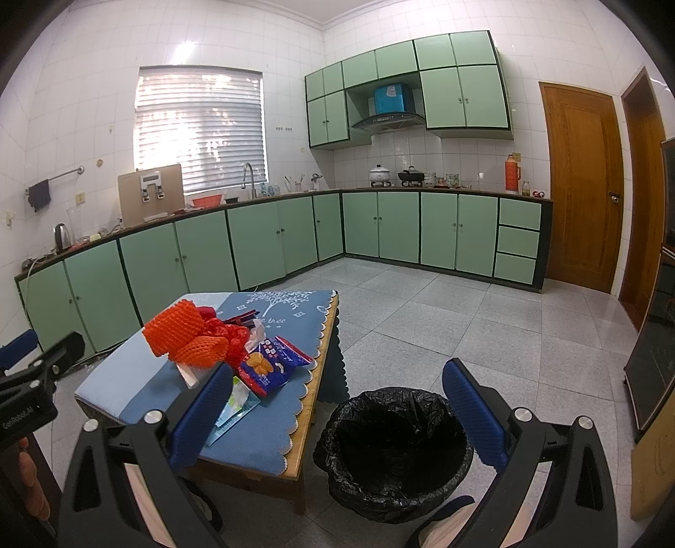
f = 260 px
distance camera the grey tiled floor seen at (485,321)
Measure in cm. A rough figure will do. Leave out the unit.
147
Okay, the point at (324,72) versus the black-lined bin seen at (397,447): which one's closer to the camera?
black-lined bin seen at (397,447)
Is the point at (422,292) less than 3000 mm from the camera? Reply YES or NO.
YES
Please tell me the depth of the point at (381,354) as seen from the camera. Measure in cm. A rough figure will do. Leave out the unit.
130
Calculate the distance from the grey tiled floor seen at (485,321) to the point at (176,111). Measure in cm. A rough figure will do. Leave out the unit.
310
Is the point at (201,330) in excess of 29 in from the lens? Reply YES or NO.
NO
